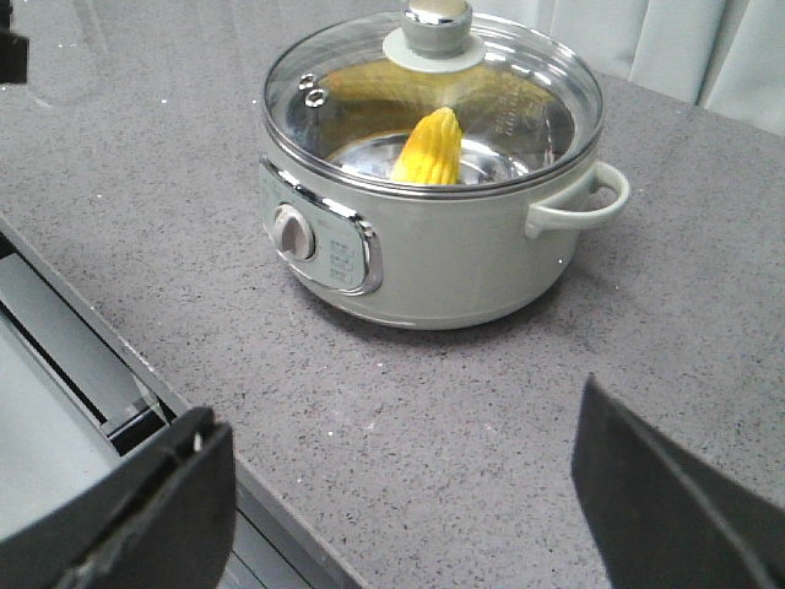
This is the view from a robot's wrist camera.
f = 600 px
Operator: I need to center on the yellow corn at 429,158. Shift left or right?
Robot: right
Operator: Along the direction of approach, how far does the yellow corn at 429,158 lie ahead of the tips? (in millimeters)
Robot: 357 millimeters
